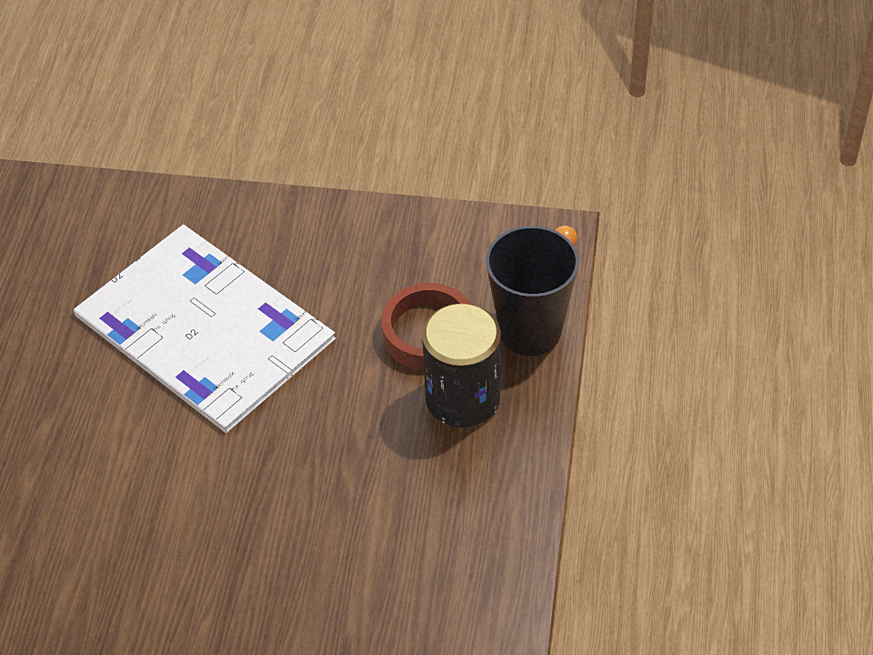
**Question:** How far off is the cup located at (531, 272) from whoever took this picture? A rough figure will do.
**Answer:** 6 feet

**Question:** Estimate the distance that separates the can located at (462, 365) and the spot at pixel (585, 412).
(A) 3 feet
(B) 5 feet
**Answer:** (A) 3 feet

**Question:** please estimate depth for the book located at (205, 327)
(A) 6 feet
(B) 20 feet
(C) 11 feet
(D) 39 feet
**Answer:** (A) 6 feet

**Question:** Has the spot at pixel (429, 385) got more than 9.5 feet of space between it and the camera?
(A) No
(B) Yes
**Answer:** (A) No

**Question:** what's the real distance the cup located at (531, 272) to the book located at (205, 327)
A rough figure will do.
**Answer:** 1 foot

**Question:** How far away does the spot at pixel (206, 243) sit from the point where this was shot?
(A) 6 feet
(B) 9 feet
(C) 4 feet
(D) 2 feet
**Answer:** (A) 6 feet

